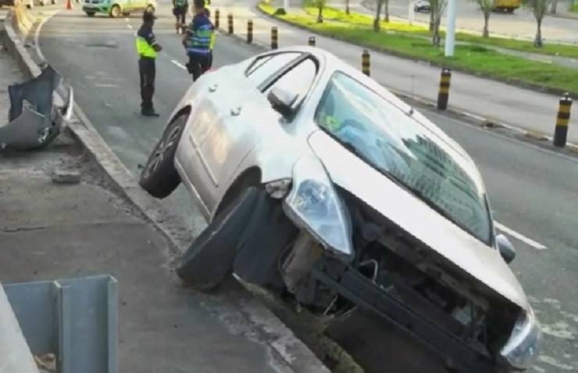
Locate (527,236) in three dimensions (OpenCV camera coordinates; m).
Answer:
(2.32, 0.49, 9.44)

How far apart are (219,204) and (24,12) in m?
33.8

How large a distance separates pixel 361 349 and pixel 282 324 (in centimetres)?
63

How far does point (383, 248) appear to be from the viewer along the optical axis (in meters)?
5.38

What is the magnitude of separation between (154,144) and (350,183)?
8.01 m

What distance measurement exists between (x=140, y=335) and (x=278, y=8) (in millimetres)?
53400

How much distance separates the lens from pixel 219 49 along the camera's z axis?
100 feet

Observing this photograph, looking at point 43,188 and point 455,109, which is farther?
point 455,109

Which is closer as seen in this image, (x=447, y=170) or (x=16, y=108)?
(x=447, y=170)

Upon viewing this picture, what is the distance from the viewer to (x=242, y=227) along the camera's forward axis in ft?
18.6

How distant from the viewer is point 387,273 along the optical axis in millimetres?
5375

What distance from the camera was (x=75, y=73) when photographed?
21.4m

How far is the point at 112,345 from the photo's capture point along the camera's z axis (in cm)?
301

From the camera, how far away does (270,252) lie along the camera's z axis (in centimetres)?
563

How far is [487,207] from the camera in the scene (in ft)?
19.8

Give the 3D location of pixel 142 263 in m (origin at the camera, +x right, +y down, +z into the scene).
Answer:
(-1.04, 0.55, 6.92)

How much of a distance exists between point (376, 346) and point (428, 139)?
1384 mm

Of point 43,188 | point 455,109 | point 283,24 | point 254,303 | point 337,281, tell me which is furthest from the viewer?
point 283,24

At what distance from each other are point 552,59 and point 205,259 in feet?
94.6

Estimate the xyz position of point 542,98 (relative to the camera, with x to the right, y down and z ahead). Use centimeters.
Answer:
(578, -200, 2217)

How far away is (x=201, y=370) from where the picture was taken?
5141mm

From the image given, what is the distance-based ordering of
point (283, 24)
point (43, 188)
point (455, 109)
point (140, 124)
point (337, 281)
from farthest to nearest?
point (283, 24)
point (455, 109)
point (140, 124)
point (43, 188)
point (337, 281)

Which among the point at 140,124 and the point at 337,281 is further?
the point at 140,124
